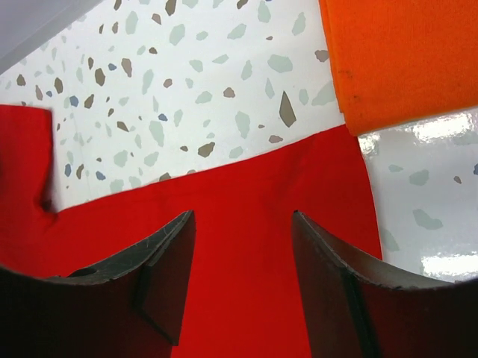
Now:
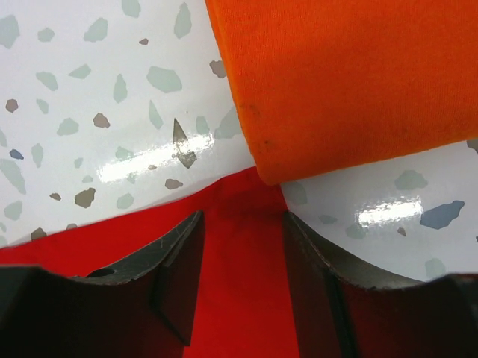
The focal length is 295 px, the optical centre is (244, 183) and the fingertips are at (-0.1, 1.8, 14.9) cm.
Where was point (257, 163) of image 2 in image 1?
[345, 116]
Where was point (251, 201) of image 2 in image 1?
[334, 152]
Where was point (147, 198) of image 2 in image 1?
[253, 150]
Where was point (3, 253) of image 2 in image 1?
[136, 191]
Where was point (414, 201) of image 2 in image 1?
[469, 149]
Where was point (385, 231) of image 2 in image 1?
[444, 179]
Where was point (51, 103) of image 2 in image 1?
[195, 81]
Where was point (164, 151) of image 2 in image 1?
[272, 114]
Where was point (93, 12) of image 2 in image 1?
[238, 20]
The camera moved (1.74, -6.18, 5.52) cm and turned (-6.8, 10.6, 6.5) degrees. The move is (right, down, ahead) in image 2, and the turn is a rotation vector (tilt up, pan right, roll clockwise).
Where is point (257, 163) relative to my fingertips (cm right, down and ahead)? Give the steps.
Match in image 1: (345, 116)
Lens distortion: small
Corrected for the turn = (345, 116) rotated by (6.8, -10.6, -6.5) degrees = (280, 74)
Parallax in y = 74 − 163 = -89 px
Pixels from centre = 74 − 183 = -109 px
Depth = (focal length × move down − pixels from centre × move ahead) / parallax = (295 × (-6.18) − (-109) × 5.52) / (-89) = (-1823.1 − (-601.68)) / (-89) = -1221.42 / (-89) = 13.7 cm
Right of the camera = (x − centre x) × depth / focal length = (257 − 244) × 13.7 / 295 = 0.6 cm
Down from the camera = (y − centre y) × depth / focal length = (163 − 183) × 13.7 / 295 = -0.9 cm
From the fingertips = (right, down, depth) − fingertips = (0.6, -0.9, 13.7) − (-0.1, 1.8, 14.9) = (0.7, -2.7, -1.2) cm
Would closing now pinch that exact spot? no
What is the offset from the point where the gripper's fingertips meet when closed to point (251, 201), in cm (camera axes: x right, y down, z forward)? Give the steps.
Match in image 1: (334, 152)
Lens distortion: small
Corrected for the turn = (334, 152) rotated by (6.8, -10.6, -6.5) degrees = (272, 111)
Parallax in y = 111 − 201 = -90 px
Pixels from centre = 111 − 183 = -72 px
Depth = (focal length × move down − pixels from centre × move ahead) / parallax = (295 × (-6.18) − (-72) × 5.52) / (-90) = (-1823.1 − (-397.44)) / (-90) = -1425.66 / (-90) = 15.8 cm
Right of the camera = (x − centre x) × depth / focal length = (251 − 244) × 15.8 / 295 = 0.4 cm
Down from the camera = (y − centre y) × depth / focal length = (201 − 183) × 15.8 / 295 = 1.0 cm
From the fingertips = (right, down, depth) − fingertips = (0.4, 1.0, 15.8) − (-0.1, 1.8, 14.9) = (0.5, -0.8, 0.9) cm
Would closing now pinch that exact spot? maybe
